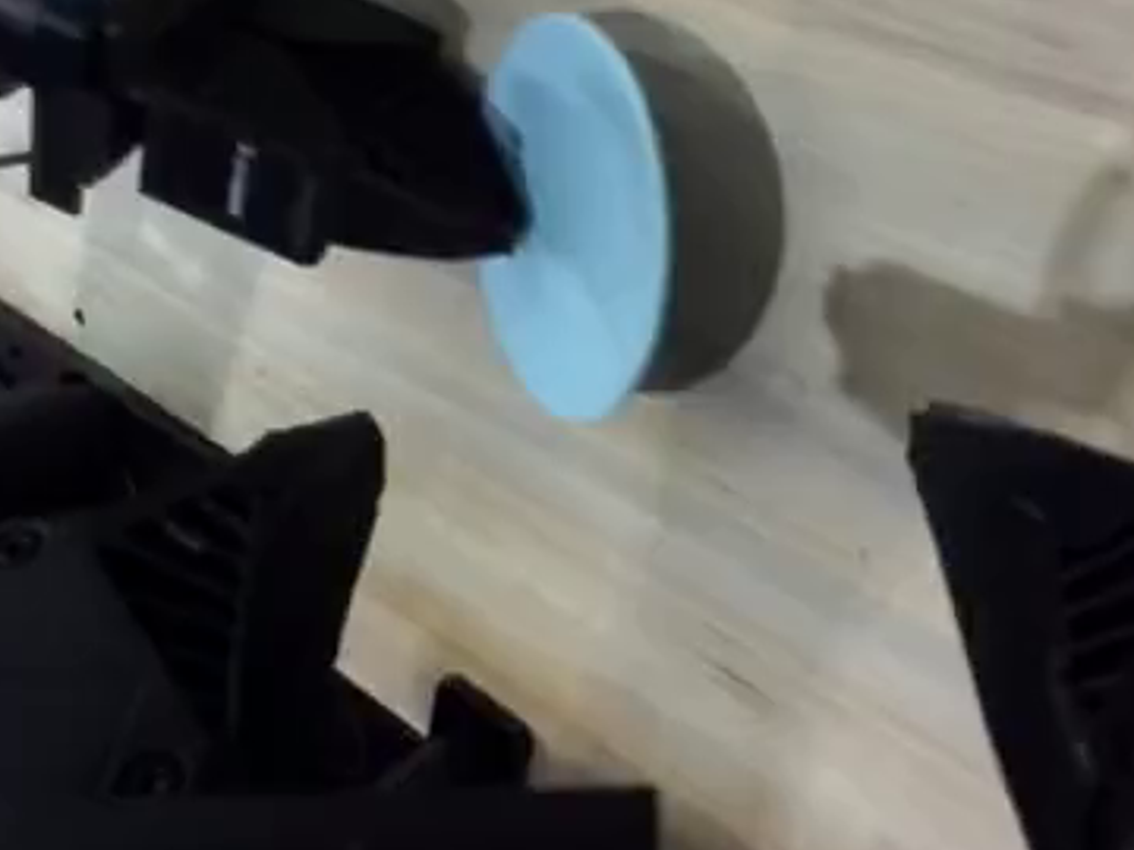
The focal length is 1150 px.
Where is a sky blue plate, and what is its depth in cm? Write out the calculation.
Position in the image: (581, 284)
Edge pixels: (575, 420), (582, 17)
Span in the image = sqrt((582 - 575)^2 + (420 - 17)^2) = 403 px
Physical span ≈ 11.3 cm
Depth = focal length * physical span / span in the image = 1150 * 11.3 / 403 = 32.2 cm
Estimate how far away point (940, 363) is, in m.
0.302
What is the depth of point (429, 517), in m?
0.434
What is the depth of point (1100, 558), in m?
0.144
